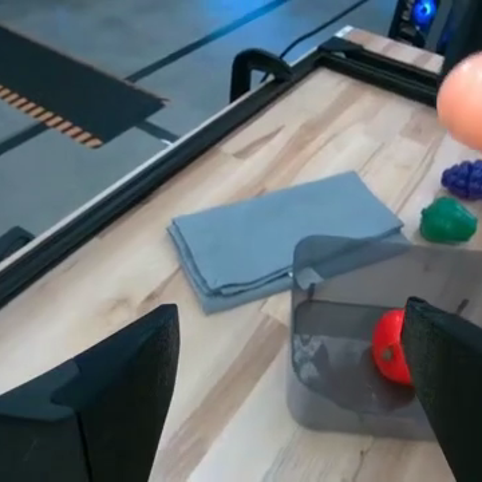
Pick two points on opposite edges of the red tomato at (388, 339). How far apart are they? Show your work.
Real size ≈ 5.5 cm
Endpoints: (385, 312), (393, 381)
Apparent size = √((393 - 385)² + (381 - 312)²) = 69 px
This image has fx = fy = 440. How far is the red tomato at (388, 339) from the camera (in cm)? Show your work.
Distance = focal length × real size / apparent size = 440 × 5.5 / 69 = 35.1 cm
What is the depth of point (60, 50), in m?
2.557
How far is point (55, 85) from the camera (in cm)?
229.3
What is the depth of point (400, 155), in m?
0.585
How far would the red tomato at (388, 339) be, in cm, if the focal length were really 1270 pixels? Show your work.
Distance = focal length × real size / apparent size = 1270 × 5.5 / 69 = 101.2 cm
